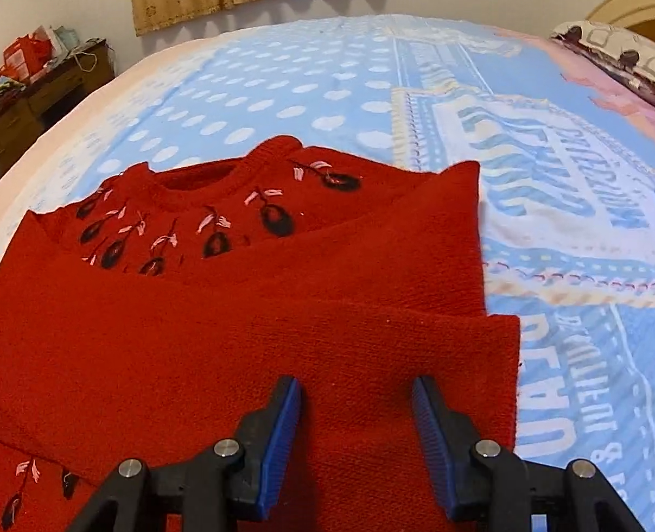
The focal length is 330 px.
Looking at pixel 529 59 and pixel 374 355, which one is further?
pixel 529 59

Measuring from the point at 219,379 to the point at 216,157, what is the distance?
22.0 centimetres

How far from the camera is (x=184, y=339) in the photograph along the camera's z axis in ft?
0.46

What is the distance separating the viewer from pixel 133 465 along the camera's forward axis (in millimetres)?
63

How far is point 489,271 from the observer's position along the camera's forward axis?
166 mm

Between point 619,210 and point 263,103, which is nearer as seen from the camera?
point 619,210

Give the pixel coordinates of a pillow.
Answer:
(632,59)

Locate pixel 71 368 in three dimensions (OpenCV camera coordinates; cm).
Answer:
(-14.4, 5.1, 13.8)

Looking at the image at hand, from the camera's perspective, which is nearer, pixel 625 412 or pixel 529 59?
pixel 625 412

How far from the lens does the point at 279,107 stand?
336 millimetres

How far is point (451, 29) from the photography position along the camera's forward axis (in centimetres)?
66.6

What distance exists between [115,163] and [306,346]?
0.35m

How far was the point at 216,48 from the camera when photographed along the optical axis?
69.9 centimetres

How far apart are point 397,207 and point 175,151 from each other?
0.822ft

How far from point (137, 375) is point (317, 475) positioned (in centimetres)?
9.5

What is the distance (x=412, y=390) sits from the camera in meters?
0.10

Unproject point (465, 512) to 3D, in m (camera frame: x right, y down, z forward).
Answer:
(0.030, 0.054, 0.054)

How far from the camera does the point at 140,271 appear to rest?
0.20 metres
